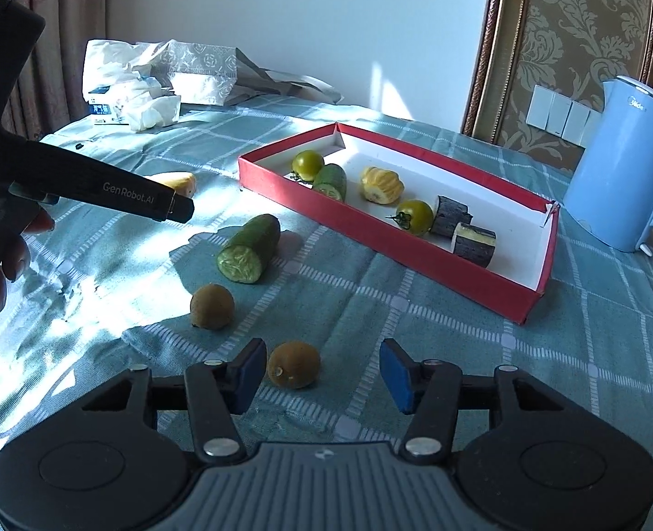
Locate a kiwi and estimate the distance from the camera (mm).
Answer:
(294,365), 181 mm

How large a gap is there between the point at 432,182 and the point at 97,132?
57.4cm

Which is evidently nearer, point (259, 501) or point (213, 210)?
point (259, 501)

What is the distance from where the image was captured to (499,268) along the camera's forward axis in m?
0.29

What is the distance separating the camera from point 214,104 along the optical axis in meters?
0.60

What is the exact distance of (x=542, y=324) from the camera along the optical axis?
247 mm

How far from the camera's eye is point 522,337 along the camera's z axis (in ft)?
0.77

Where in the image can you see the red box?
(418, 263)

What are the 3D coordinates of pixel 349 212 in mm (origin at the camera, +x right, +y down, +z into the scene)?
(19, -44, 287)

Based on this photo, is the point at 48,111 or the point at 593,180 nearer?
the point at 593,180

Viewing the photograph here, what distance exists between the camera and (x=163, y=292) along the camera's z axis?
241mm

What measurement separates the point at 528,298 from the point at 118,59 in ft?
2.53

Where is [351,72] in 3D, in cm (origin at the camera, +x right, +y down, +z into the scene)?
(6.2, -47.7, 75.9)

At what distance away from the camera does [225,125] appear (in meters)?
0.51

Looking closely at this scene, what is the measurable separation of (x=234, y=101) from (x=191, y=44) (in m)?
0.16

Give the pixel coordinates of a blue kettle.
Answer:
(625, 174)

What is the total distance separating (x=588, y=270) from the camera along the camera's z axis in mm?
313

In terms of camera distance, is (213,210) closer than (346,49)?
Yes

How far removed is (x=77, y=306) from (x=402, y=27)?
79.9cm

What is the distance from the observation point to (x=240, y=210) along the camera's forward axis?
33.1cm
